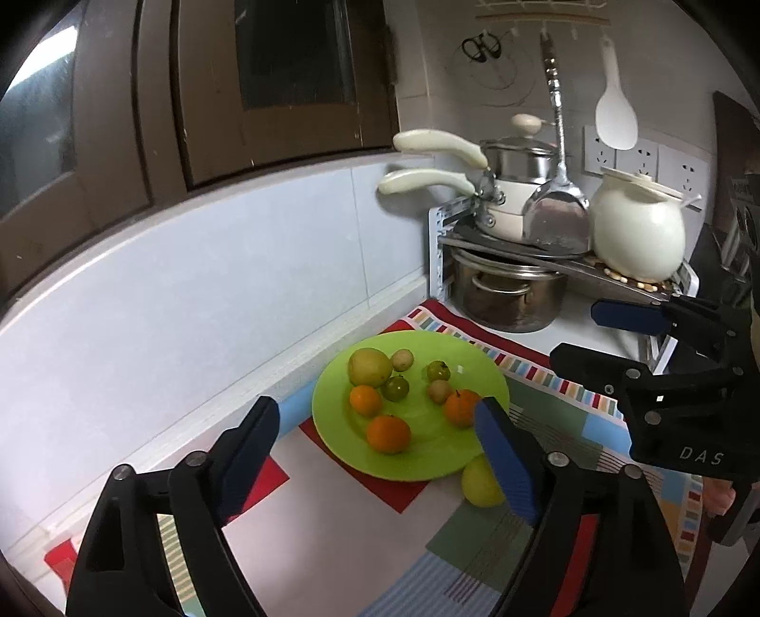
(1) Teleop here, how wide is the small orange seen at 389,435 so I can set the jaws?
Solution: It's about 1.6 inches across.
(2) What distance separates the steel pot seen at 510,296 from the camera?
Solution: The depth is 14.8 inches.
